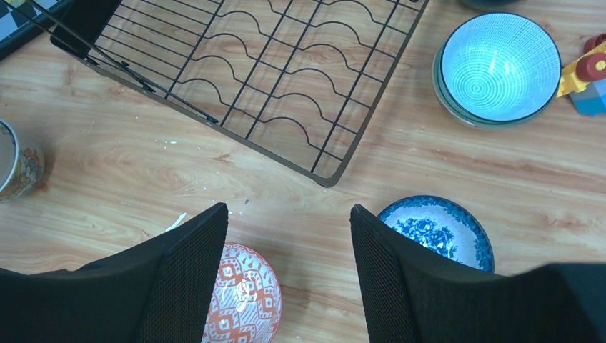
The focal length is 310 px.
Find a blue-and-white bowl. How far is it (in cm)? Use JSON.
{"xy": [499, 63], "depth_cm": 32.9}
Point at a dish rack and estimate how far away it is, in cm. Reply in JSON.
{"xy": [272, 68], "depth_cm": 41.4}
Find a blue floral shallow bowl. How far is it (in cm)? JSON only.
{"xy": [426, 217], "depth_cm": 33.1}
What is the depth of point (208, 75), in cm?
42.4
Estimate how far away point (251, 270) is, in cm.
29.7
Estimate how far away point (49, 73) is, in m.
0.463
